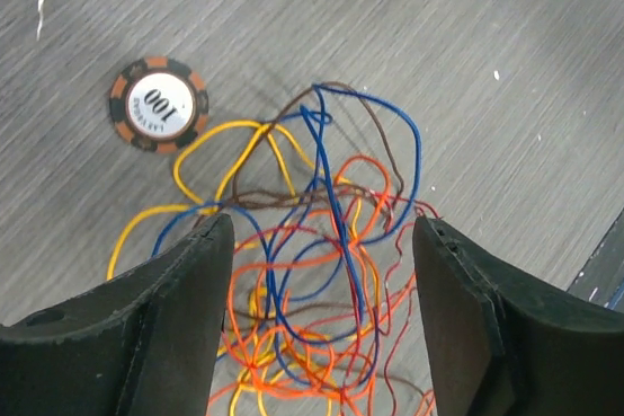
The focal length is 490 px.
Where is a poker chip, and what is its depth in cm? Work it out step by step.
Pixel: (158, 94)
Edge pixels: (109, 105), (207, 105)
Size in pixels = 207 - 109 = 98 px
Real size ≈ 3.9 cm
Depth = focal length · real size / size in pixels = 490 · 3.9 / 98 = 19.5 cm
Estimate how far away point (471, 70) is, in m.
0.289
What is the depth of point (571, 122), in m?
0.346
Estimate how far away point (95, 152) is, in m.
0.197
